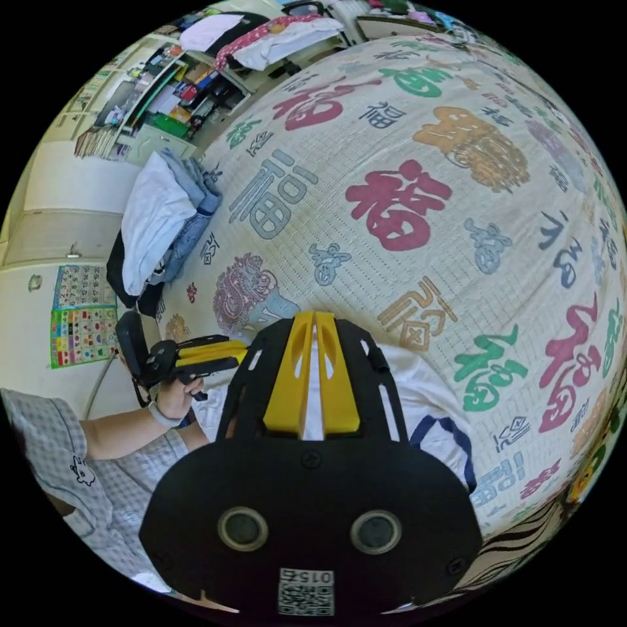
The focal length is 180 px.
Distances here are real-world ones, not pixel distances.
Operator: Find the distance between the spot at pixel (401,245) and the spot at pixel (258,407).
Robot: 7.0 inches
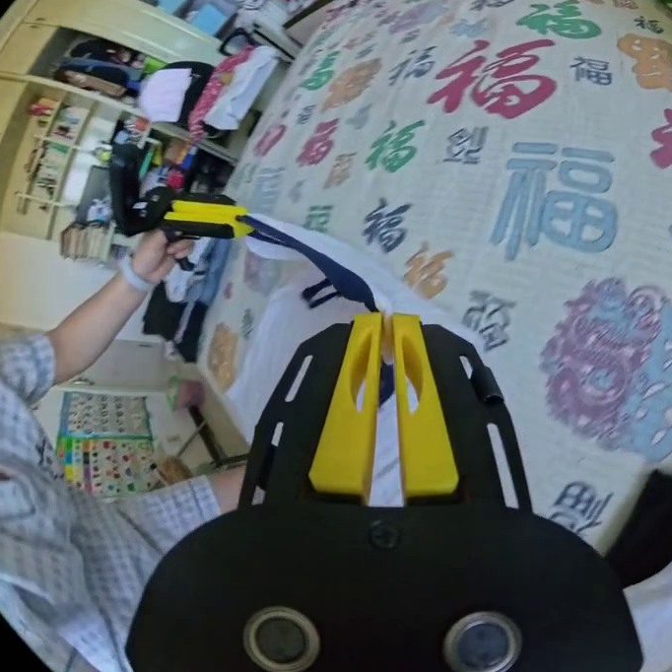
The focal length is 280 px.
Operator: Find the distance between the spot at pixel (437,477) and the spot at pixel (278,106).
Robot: 35.3 inches
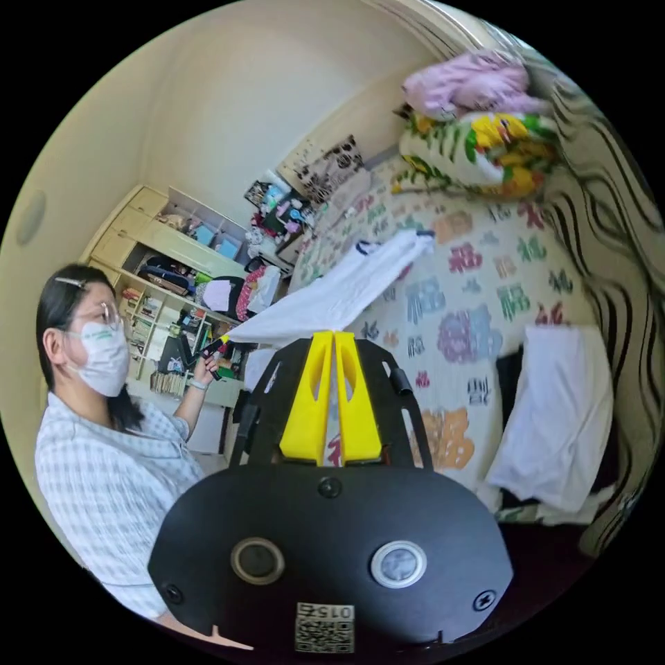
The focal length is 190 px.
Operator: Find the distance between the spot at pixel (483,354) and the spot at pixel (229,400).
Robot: 97.5 inches
